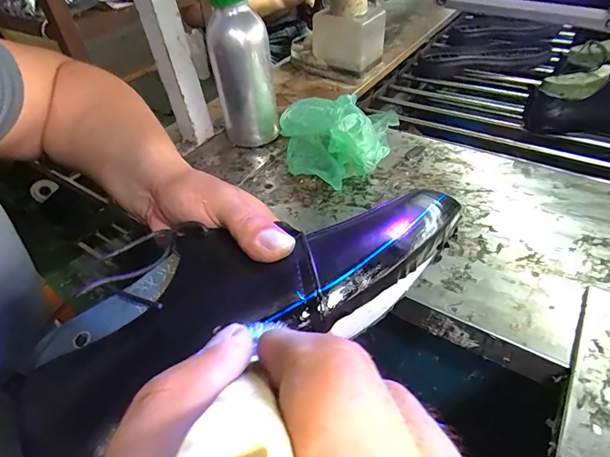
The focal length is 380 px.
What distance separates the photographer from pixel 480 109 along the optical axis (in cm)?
77.6

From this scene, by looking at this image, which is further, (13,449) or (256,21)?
(256,21)

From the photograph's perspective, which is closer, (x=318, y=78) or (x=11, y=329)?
(x=11, y=329)

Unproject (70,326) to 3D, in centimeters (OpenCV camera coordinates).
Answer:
(-12.1, 5.1, 19.8)

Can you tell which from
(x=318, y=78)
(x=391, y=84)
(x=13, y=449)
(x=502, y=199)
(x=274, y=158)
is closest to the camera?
(x=13, y=449)

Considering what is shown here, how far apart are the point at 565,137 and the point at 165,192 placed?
2.305 ft

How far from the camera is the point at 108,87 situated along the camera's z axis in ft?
1.152

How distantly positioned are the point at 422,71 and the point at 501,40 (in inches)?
7.09

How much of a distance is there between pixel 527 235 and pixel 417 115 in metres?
0.441

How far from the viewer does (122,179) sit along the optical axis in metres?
0.293

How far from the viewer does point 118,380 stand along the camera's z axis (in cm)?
18.6

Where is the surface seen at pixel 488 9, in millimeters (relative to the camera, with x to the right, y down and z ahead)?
(126, -150, 261)

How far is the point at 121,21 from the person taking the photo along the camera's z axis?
59.7cm

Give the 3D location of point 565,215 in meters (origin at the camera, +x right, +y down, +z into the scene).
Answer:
(0.311, -0.016, 0.455)

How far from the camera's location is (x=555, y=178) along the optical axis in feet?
1.669

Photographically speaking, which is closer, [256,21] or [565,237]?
[565,237]

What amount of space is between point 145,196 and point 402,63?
0.864 m

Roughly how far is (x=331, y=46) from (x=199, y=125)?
355 millimetres

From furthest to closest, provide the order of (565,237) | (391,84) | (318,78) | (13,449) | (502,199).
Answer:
(391,84) → (318,78) → (502,199) → (565,237) → (13,449)

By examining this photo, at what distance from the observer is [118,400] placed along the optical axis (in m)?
0.182

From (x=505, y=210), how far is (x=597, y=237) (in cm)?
9.6

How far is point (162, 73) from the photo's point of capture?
1.854 feet

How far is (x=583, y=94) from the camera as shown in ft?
2.107
